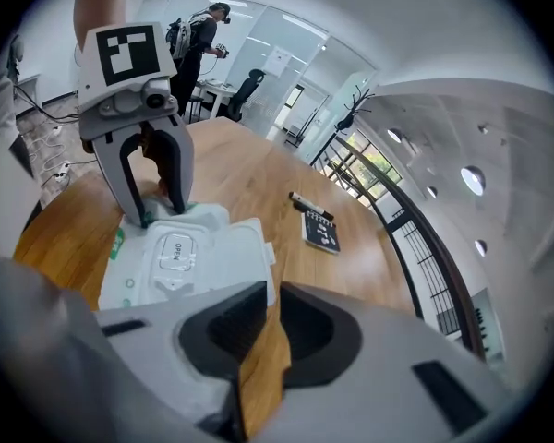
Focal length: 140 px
Which is farther from the spot the photo was taken from, point x=378, y=190 or point x=242, y=110?
Point x=378, y=190.
For this image, is point x=301, y=255 less than 0.4 feet away from the camera?
No.
I'd like the distance from the camera to point x=330, y=133. Give it in feet.
6.7 feet.
Depth reading at point x=369, y=220? Give it in feet.
2.0 feet.
What depth would a depth sensor at the camera report for point x=215, y=109? Give it in feet.
4.2 feet.
